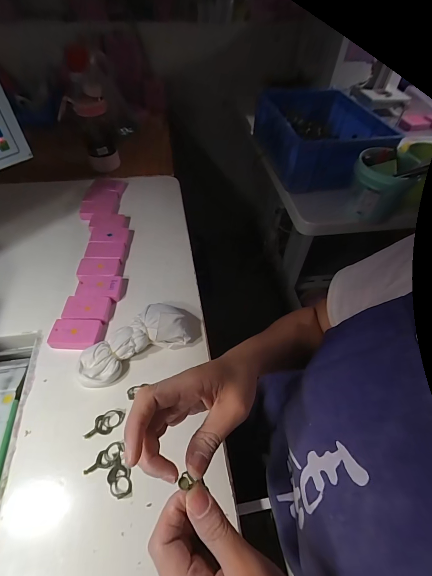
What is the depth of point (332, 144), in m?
0.653
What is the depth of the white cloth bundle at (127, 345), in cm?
42.2
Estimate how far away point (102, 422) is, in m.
0.363
